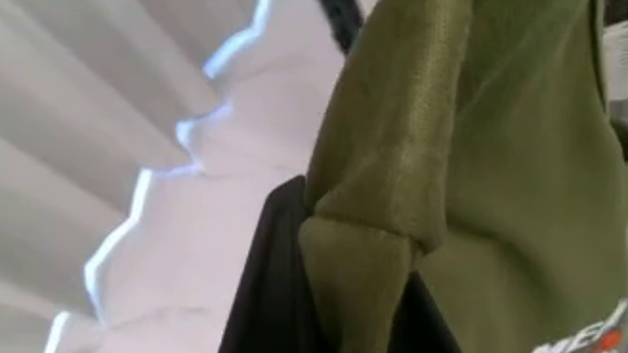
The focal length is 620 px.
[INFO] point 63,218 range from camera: 4.2 feet.
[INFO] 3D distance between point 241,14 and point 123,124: 1.4 feet.
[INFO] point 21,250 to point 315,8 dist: 2.9 feet.
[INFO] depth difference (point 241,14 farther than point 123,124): 0.8 feet.
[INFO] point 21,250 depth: 4.0 feet.
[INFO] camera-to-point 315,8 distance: 5.1 feet.
